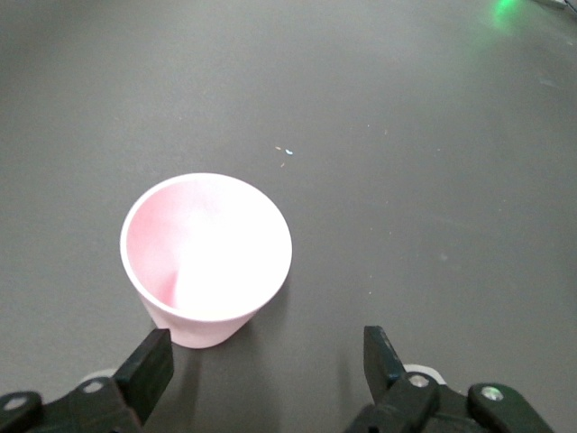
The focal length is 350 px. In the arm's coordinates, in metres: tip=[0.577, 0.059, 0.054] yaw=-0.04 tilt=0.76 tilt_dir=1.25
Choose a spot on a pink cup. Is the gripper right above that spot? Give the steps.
Pink cup: at (207, 247)
Going straight down, the gripper lands at: (251, 377)
Gap right in the picture: about -0.035 m
Gap up in the picture: about 0.062 m
Picture right, in the arm's axes = (cos(yaw), sin(yaw)) = (cos(-0.04), sin(-0.04)) = (0.999, -0.040)
Picture up, in the arm's axes = (-sin(yaw), cos(yaw)) = (0.040, 0.999)
Move = gap right * picture right + gap up * picture up = -0.035 * (0.999, -0.040) + 0.062 * (0.040, 0.999) = (-0.032, 0.063) m
Goal = tip + move = (0.577, 0.059) + (-0.032, 0.063) = (0.545, 0.122) m
Distance to move = sqrt((-0.032)^2 + 0.063^2) = 0.071 m
Lined up (within 0.02 m)? 0.071 >= 0.02, so no
